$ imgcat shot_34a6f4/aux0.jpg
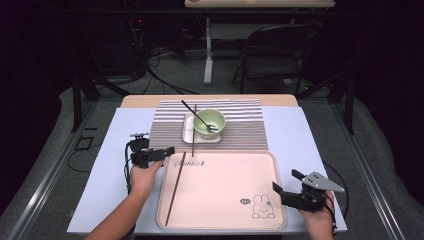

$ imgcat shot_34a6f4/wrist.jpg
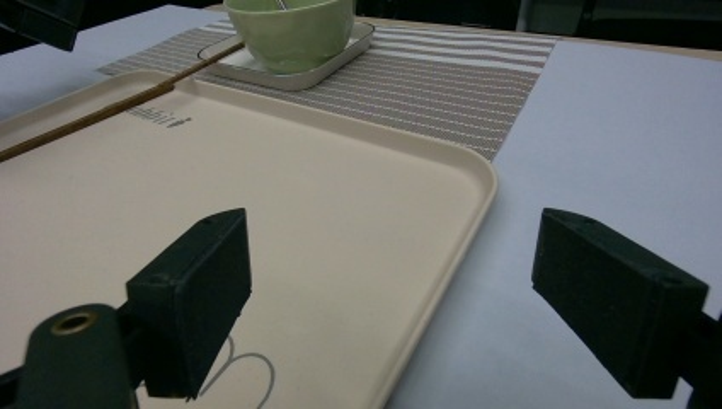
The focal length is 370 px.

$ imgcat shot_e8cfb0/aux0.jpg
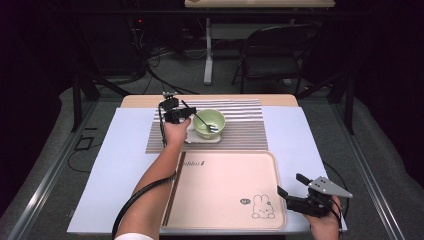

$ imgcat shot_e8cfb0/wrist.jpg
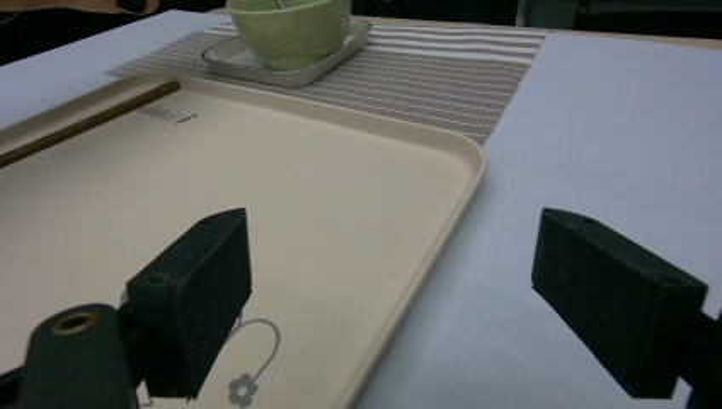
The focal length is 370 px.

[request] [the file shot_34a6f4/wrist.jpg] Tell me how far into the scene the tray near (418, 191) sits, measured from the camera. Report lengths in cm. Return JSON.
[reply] {"result_cm": 22}
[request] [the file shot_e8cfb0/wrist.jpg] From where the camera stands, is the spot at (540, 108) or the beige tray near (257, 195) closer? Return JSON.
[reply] {"result": "beige tray near (257, 195)"}
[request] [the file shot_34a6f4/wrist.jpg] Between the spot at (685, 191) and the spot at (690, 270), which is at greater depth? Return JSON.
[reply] {"result": "spot at (685, 191)"}
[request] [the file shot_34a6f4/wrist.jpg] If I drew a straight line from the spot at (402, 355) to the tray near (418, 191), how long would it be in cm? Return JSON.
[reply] {"result_cm": 10}
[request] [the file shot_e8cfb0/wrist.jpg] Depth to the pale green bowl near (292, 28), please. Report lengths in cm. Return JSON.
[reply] {"result_cm": 32}
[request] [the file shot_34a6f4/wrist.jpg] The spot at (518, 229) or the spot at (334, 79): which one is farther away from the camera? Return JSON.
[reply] {"result": "spot at (334, 79)"}
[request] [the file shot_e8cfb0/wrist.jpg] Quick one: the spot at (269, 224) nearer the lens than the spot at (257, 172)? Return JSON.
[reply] {"result": true}
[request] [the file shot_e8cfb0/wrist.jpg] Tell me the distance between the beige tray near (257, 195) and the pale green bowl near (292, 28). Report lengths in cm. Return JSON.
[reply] {"result_cm": 17}
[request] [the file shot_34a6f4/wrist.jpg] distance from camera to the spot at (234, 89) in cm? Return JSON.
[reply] {"result_cm": 31}
